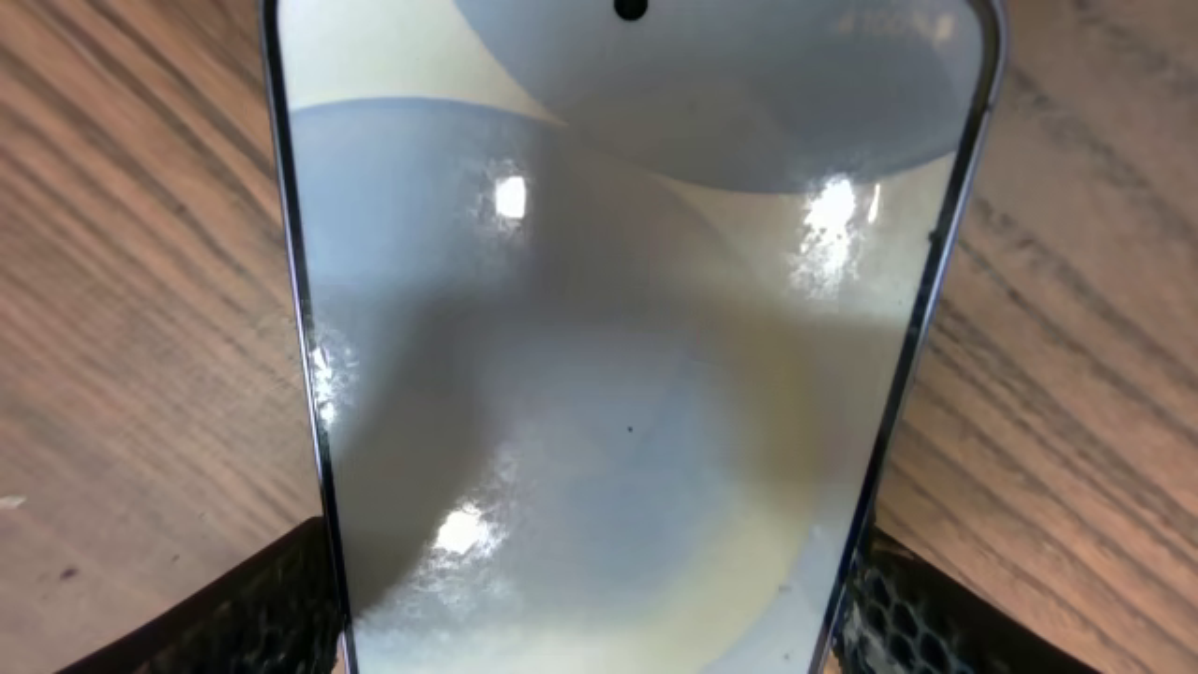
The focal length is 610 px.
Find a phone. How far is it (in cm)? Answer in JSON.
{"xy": [626, 190], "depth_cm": 7.0}
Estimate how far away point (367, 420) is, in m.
0.08
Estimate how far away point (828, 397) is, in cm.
7.9
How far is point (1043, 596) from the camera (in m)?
0.10
